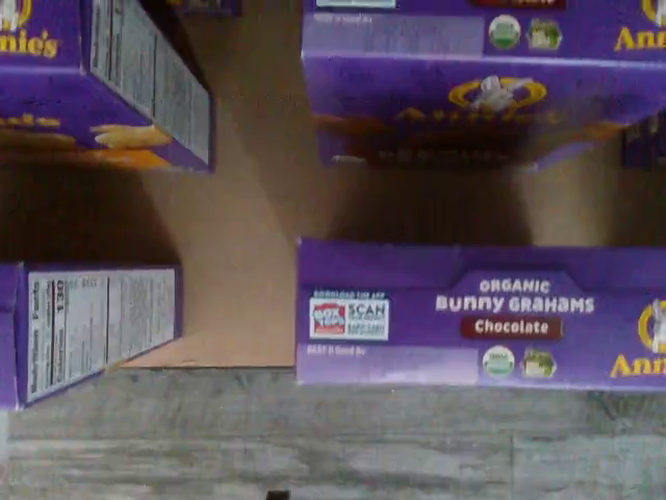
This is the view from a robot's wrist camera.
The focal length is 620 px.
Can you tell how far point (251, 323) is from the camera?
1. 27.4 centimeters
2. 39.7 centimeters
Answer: 2.
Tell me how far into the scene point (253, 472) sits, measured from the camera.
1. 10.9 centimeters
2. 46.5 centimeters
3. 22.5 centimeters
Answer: 2.
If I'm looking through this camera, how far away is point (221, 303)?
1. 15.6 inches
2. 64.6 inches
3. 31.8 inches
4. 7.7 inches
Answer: 1.
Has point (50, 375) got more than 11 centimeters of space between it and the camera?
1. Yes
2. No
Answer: 1.
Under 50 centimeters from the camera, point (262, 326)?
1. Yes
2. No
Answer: 1.
